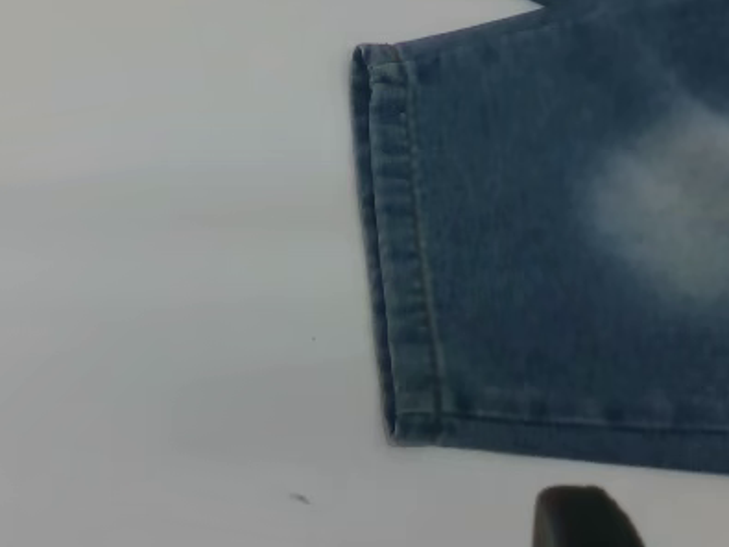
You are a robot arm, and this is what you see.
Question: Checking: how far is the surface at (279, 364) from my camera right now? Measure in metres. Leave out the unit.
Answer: 0.437

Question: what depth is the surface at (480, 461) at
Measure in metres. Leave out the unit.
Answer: 0.423

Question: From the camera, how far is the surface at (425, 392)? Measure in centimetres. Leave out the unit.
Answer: 43.6

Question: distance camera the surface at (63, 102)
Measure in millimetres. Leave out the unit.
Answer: 495

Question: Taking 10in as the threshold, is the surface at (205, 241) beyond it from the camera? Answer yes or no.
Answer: Yes.

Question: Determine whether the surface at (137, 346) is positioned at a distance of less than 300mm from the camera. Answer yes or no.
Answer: No.

